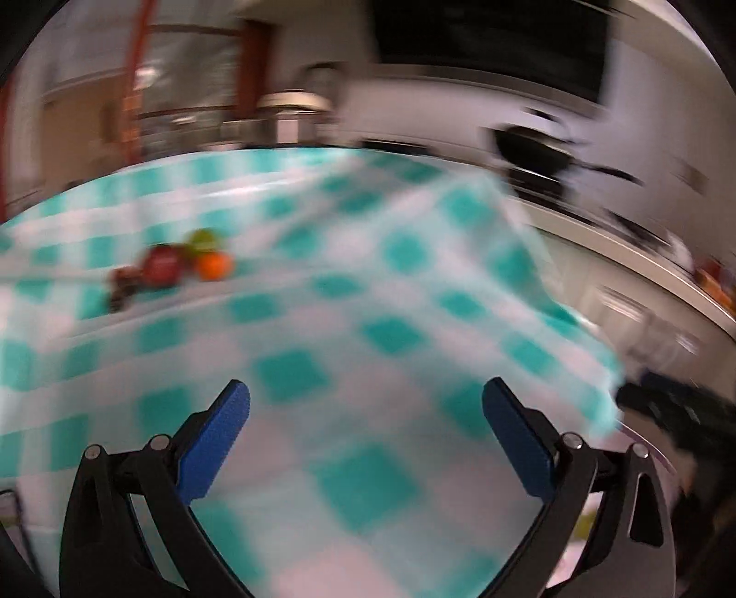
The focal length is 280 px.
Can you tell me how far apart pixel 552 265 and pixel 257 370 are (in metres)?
0.577

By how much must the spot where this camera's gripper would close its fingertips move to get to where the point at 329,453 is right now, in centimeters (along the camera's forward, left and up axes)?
(4.0, 2.6, -6.7)

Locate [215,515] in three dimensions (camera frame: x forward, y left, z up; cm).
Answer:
(11.6, 9.2, -12.9)

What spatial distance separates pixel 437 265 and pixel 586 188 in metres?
0.877

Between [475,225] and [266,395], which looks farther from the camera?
[475,225]

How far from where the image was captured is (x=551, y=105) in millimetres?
690

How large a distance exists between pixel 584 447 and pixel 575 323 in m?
0.363

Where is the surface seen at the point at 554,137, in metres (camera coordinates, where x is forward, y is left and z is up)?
(0.564, -0.521, 0.461)

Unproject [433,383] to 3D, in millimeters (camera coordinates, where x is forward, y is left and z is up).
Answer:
(235, -57, -70)

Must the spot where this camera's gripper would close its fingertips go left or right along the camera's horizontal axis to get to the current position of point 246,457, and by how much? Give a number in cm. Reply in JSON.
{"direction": "left", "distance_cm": 8.1}

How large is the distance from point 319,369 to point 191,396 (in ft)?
0.376

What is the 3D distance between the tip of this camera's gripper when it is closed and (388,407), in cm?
9.3

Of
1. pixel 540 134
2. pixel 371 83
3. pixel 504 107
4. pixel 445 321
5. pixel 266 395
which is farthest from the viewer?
pixel 371 83

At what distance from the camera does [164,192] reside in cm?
35.9

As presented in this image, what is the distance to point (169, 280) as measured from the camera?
11.71 inches

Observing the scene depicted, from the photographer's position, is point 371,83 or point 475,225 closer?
point 475,225

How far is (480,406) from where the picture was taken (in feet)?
0.706

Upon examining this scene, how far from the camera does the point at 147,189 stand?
0.338m

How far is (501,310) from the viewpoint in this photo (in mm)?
346

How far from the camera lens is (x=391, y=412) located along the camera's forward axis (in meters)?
0.206

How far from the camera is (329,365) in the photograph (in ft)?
0.799

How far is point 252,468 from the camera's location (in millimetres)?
151

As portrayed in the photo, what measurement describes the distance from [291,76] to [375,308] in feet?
4.936

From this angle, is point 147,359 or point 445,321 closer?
point 147,359

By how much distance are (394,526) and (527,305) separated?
0.336 m

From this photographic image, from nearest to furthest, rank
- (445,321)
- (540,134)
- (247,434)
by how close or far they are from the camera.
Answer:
(247,434)
(445,321)
(540,134)

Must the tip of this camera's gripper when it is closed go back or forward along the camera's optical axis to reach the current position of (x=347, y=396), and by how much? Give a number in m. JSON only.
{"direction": "forward", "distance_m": 0.085}
